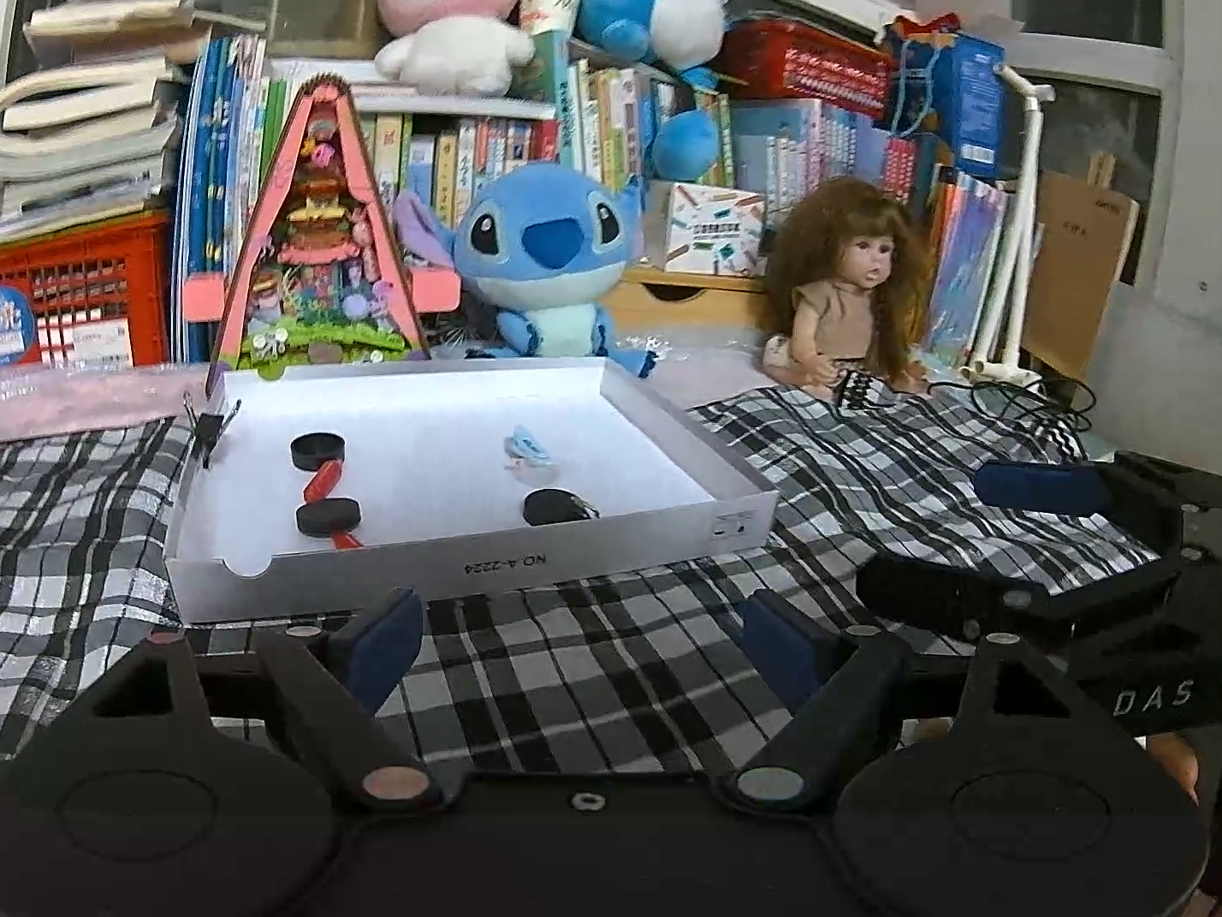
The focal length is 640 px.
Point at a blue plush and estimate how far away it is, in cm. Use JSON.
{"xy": [541, 241], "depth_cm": 47.0}
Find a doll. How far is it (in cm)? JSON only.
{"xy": [845, 265], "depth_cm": 59.1}
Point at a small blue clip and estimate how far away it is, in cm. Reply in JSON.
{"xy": [522, 447], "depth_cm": 39.2}
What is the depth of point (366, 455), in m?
0.374
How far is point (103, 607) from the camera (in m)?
0.211
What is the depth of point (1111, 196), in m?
0.597
